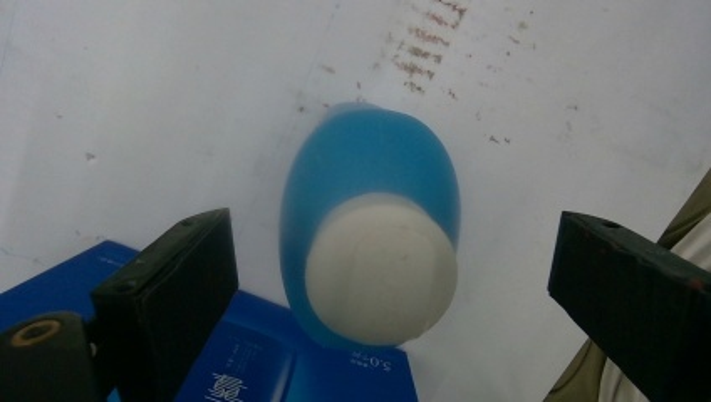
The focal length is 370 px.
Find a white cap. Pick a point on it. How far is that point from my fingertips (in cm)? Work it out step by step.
Where the fingertips would meet: pixel (386, 225), depth ≈ 11.4 cm
White cap: pixel (381, 263), depth ≈ 7.3 cm
Ahead = object depth - fingertip depth = 7.3 - 11.4 = -4.1 cm
Right of the fingertips ≈ -0.4 cm
Down from the fingertips ≈ 0.5 cm
Distance = √(ahead² + right² + down²) = √((-4.1)² + (-0.4)² + 0.5²) = 4.1 cm
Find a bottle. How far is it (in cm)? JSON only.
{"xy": [369, 225], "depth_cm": 7.4}
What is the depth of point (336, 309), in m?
0.08
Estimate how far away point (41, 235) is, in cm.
26.0
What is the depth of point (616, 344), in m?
0.08
